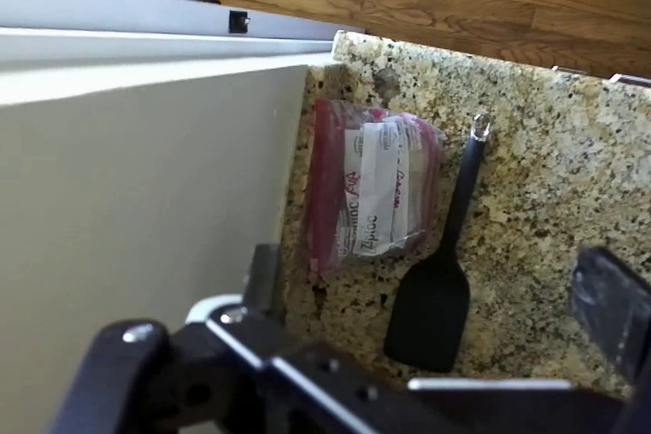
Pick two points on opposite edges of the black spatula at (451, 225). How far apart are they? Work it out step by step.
Real size ≈ 35.9 cm
Edges: (416, 367), (479, 115)
Apparent size = sqrt((479 - 416)^2 + (367 - 115)^2) = 260 px
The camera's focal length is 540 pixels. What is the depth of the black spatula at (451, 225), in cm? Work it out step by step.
Depth = focal length * real size / apparent size = 540 * 35.9 / 260 = 74.6 cm
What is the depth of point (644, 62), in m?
1.521
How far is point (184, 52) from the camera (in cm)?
46.0
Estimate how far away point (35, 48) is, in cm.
30.3
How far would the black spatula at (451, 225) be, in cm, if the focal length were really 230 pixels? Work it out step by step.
Depth = focal length * real size / apparent size = 230 * 35.9 / 260 = 31.8 cm
